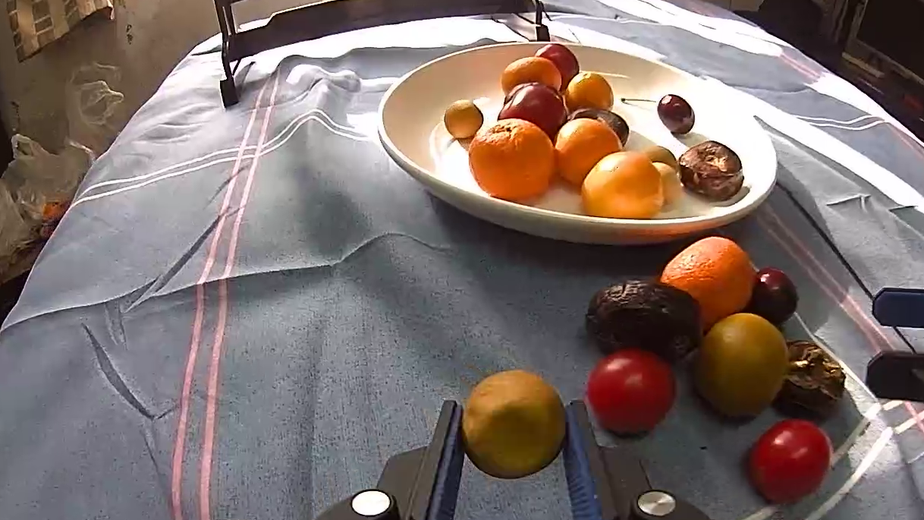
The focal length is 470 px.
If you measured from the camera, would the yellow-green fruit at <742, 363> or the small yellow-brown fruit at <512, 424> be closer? small yellow-brown fruit
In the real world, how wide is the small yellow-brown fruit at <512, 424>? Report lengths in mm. 25
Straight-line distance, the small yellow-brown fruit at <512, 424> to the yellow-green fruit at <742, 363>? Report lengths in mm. 95
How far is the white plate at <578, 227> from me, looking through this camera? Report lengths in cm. 19.6
